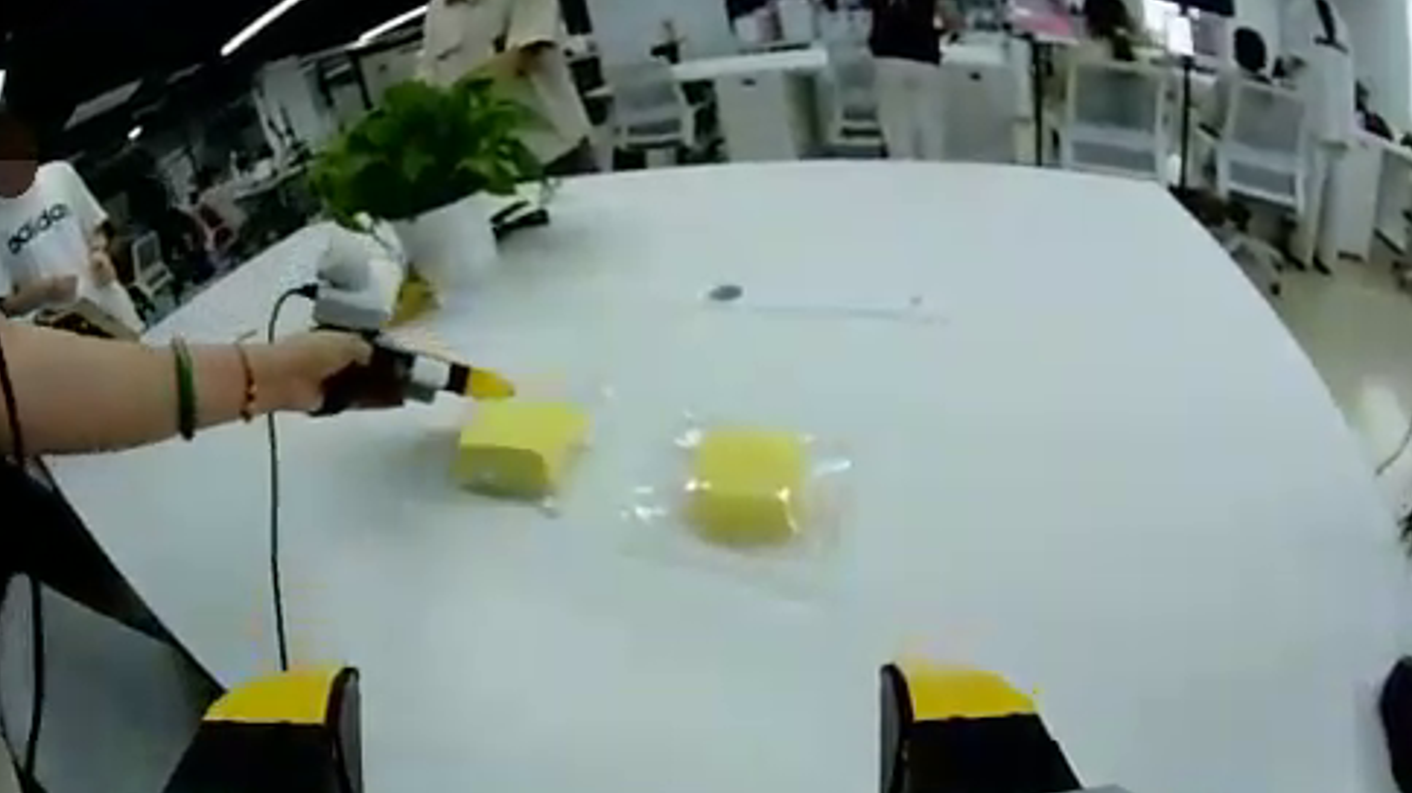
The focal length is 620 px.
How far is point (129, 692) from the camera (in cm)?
29.6
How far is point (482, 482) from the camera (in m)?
0.492
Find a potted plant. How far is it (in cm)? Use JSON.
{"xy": [433, 150], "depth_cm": 78.2}
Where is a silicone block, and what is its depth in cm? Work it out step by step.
Pixel: (517, 444)
Opposite edges: (460, 445), (576, 452)
Apparent size = sqrt((576 - 460)^2 + (452 - 445)^2) = 116 px
Real size ≈ 9.3 cm
Depth = focal length * real size / apparent size = 620 * 9.3 / 116 = 49.7 cm
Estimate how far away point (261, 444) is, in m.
0.654
